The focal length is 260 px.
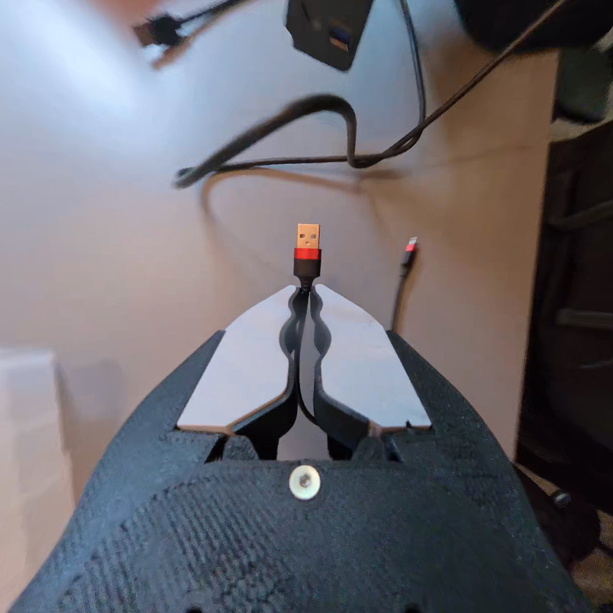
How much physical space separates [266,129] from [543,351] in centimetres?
29.0

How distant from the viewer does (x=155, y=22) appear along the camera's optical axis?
17.8cm

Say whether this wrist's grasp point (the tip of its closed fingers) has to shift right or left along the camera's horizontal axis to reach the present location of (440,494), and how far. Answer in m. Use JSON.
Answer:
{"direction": "right", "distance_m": 0.025}

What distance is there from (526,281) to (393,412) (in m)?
0.232

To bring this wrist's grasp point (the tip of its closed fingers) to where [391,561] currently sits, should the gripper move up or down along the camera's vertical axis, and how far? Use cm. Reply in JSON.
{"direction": "down", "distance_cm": 4.9}

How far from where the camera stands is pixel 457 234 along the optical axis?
8.49 inches

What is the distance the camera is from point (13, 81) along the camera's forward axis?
0.177m

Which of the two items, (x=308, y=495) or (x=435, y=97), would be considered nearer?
(x=308, y=495)

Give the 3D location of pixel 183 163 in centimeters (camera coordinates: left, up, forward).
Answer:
(9.0, 10.5, 18.9)

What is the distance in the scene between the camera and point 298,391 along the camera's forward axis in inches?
7.35

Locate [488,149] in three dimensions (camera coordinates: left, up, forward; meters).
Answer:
(-0.159, 0.137, 0.225)

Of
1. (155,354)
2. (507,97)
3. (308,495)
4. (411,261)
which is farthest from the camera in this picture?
(507,97)

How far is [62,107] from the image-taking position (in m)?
0.180

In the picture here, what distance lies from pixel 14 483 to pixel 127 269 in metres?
0.123

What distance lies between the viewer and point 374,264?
204mm

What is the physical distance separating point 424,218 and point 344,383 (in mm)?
189

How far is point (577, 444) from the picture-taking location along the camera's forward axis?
220 mm

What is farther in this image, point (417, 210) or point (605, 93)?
point (605, 93)

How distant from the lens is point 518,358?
0.706ft

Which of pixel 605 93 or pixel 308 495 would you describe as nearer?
pixel 308 495

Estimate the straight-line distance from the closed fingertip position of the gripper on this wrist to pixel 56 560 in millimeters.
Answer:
121

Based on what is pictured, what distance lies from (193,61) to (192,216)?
12.0cm

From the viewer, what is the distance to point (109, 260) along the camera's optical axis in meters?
0.178

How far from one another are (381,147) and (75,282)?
249 millimetres

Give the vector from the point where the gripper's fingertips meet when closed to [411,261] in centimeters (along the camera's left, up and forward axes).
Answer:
(-8.5, 2.7, 6.4)

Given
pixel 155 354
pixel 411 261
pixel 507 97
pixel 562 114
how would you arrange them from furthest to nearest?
pixel 562 114, pixel 507 97, pixel 411 261, pixel 155 354

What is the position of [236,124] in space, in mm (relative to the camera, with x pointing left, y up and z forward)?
(54, 139, 196)
